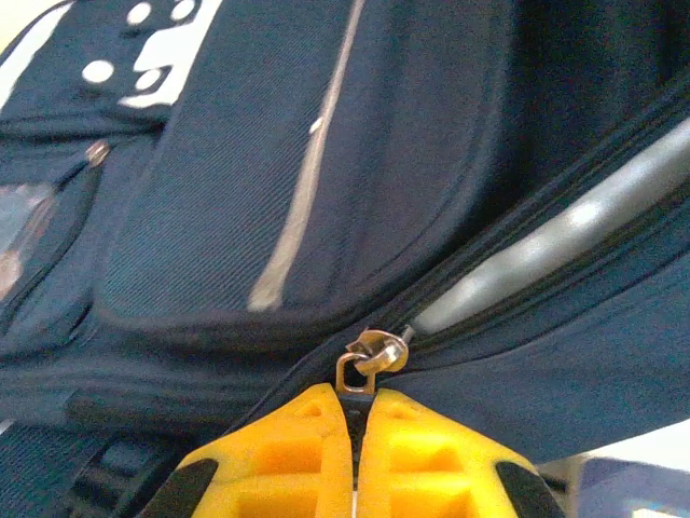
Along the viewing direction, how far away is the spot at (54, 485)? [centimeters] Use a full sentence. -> The z-distance from the camera to the spot at (54, 485) is 15.4 cm.
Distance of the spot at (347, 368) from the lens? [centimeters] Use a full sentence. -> The camera is separated from the spot at (347, 368) by 9.3 cm.
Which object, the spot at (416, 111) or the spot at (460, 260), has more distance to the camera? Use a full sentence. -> Looking at the spot at (416, 111) and the spot at (460, 260), the one further back is the spot at (416, 111).
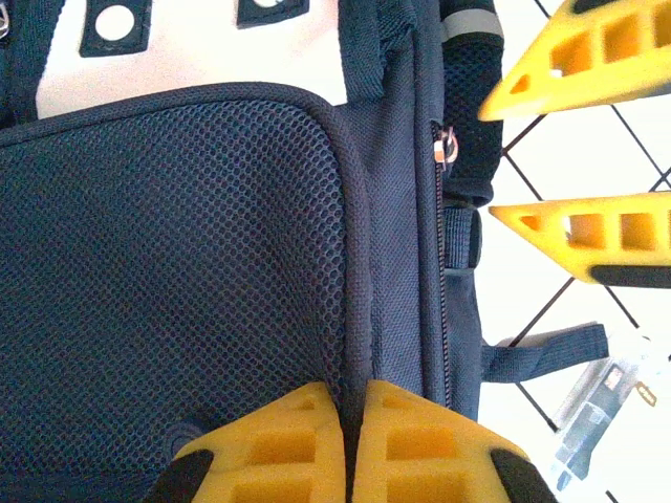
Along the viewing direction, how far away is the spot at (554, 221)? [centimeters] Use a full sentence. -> The z-distance from the camera to the spot at (554, 221) is 12.8 cm.
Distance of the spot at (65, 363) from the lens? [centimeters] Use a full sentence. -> The camera is separated from the spot at (65, 363) by 10.4 cm.
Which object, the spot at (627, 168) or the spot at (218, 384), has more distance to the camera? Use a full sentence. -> Looking at the spot at (627, 168) and the spot at (218, 384), the one further back is the spot at (627, 168).
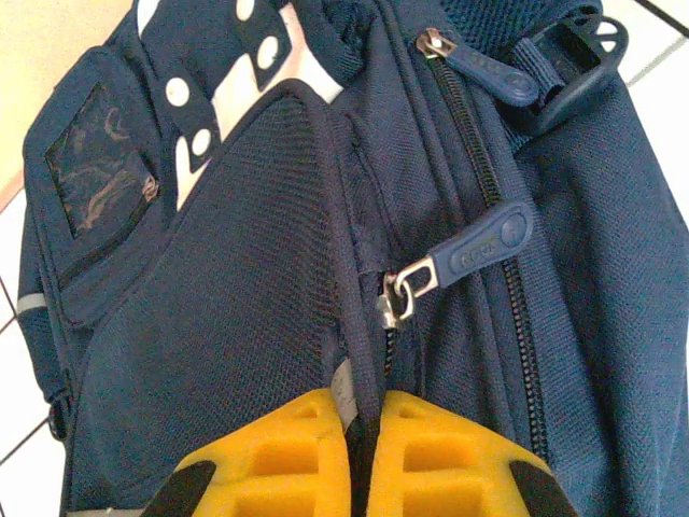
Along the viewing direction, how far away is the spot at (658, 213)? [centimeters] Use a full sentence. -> The z-distance from the camera to the spot at (658, 213) is 11.6 cm.
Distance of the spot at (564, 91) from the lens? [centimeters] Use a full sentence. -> The camera is separated from the spot at (564, 91) by 12.2 cm.
